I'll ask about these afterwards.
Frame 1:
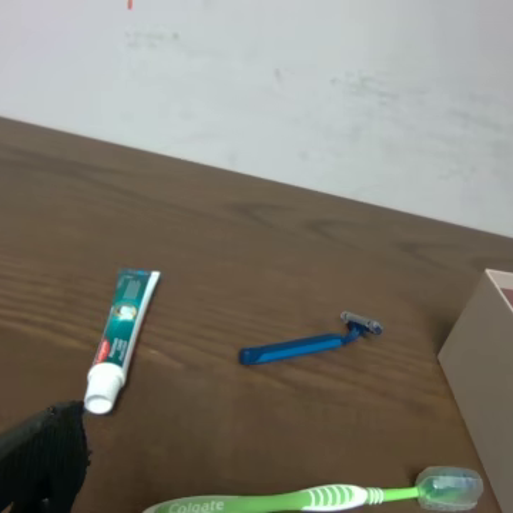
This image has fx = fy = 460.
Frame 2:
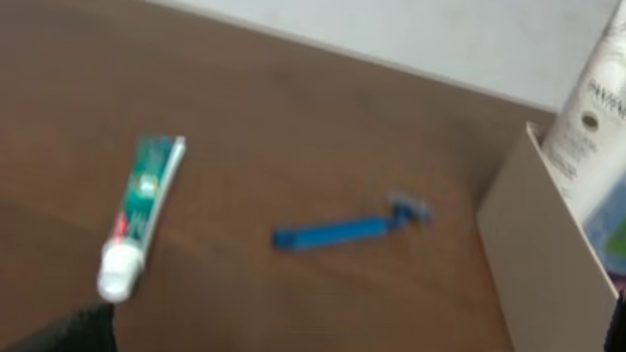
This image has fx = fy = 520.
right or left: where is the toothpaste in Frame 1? Left
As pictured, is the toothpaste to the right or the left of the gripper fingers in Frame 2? Left
